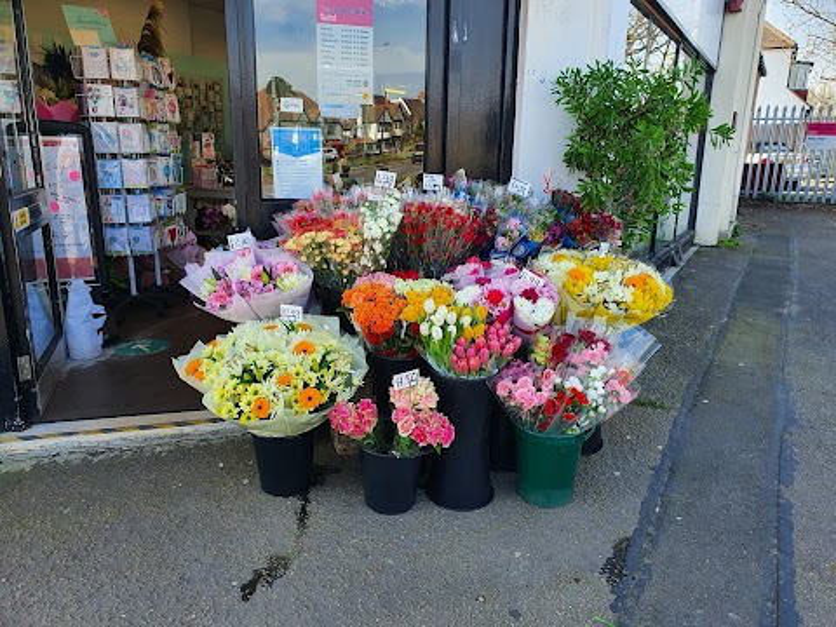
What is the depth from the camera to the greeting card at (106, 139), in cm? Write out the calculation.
Edges: (104, 121), (105, 153)
Real size across the view ≈ 26.1 cm
Size in the image = √((105 − 104)² + (153 − 121)²) = 32 px
Focal length ≈ 650 px
Depth = focal length × real size / size in the image = 650 × 26.1 / 32 = 530.2 cm
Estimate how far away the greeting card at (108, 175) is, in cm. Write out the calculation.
Edges: (109, 158), (109, 189)
Real size across the view ≈ 25.1 cm
Size in the image = 189 − 158 = 31 px
Depth = focal length × real size / size in the image = 650 × 25.1 / 31 = 526.3 cm
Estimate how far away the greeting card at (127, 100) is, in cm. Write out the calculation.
Edges: (127, 87), (127, 118)
Real size across the view ≈ 24.8 cm
Size in the image = 118 − 87 = 31 px
Depth = focal length × real size / size in the image = 650 × 24.8 / 31 = 520.0 cm
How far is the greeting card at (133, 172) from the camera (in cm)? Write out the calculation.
Edges: (135, 158), (135, 188)
Real size across the view ≈ 25.1 cm
Size in the image = 188 − 158 = 30 px
Depth = focal length × real size / size in the image = 650 × 25.1 / 30 = 543.8 cm
